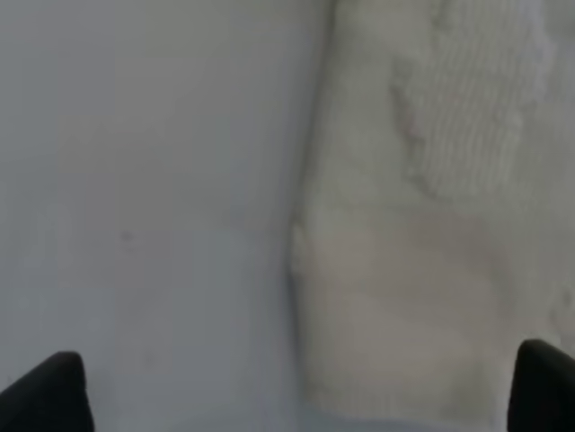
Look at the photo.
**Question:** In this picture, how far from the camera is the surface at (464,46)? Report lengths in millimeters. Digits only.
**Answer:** 122

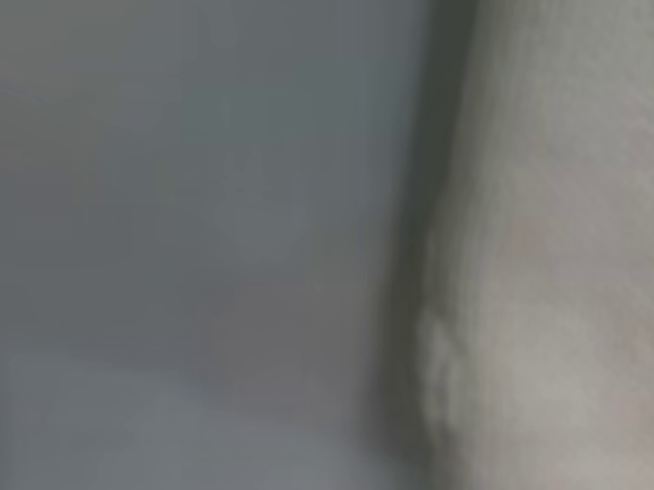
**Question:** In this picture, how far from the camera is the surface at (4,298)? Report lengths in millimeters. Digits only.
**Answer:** 117

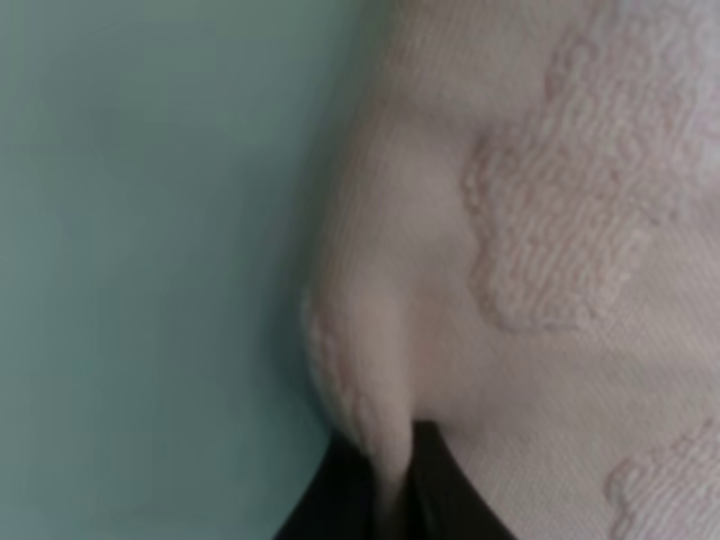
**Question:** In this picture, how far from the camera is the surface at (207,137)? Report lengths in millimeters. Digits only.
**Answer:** 97

